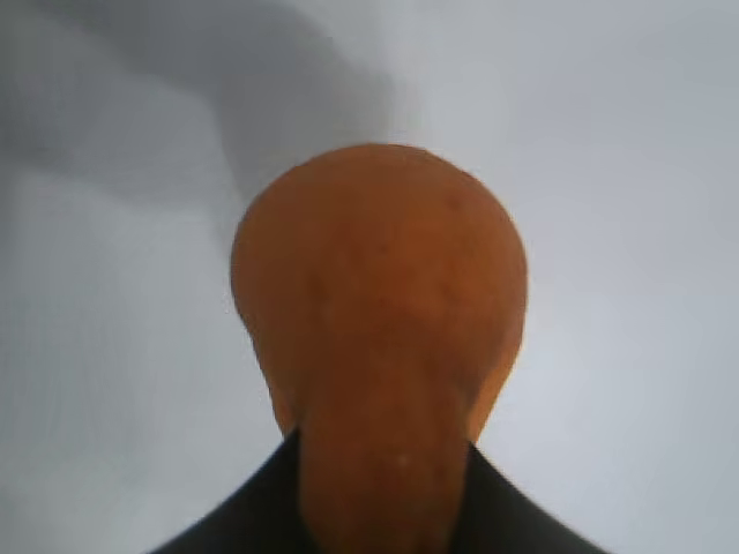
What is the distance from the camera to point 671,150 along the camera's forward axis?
31.4 centimetres

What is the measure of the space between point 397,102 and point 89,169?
0.166 m

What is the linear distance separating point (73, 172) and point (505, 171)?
0.227m

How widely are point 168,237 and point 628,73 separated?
0.257 metres

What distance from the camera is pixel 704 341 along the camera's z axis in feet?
1.039

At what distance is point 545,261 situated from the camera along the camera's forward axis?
315 millimetres

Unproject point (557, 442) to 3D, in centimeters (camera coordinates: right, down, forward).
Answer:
(9.8, 9.5, 31.8)

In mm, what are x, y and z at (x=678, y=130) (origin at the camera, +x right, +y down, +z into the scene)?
(160, -70, 313)

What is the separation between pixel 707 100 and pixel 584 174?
0.074m

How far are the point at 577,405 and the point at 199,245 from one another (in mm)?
219

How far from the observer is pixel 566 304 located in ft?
1.037

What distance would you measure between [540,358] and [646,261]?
7.5 cm

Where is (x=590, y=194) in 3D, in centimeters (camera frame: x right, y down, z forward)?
(11.5, -3.7, 31.4)

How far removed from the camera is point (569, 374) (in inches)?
12.49

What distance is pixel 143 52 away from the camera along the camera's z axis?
0.310 meters

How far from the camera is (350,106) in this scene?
0.312 metres

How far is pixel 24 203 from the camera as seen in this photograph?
0.313 meters

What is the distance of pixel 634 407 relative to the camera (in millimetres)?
318
